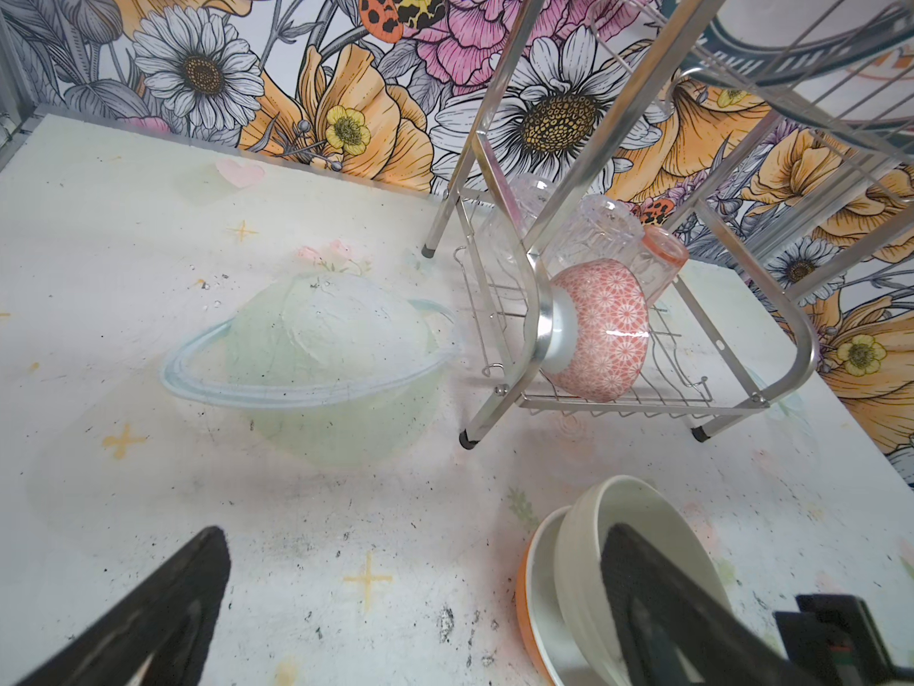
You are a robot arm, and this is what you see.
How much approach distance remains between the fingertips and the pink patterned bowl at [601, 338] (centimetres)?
19.0 centimetres or so.
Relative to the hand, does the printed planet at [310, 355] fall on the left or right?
The answer is left.
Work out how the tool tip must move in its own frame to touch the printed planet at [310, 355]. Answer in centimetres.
You'd move 9.2 centimetres left, 8.5 centimetres down and 23.7 centimetres forward.
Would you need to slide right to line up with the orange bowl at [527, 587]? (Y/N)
Y
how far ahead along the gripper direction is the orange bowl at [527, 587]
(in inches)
Roughly 3.6 inches ahead of the tips.
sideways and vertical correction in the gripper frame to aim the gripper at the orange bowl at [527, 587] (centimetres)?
To center the orange bowl at [527, 587] on the tool axis, the gripper moves 7.3 centimetres right and 16.3 centimetres down.
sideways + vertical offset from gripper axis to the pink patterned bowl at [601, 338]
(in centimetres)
You'd move 14.0 centimetres right and 4.6 centimetres down.
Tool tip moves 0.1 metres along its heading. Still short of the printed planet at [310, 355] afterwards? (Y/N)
Y
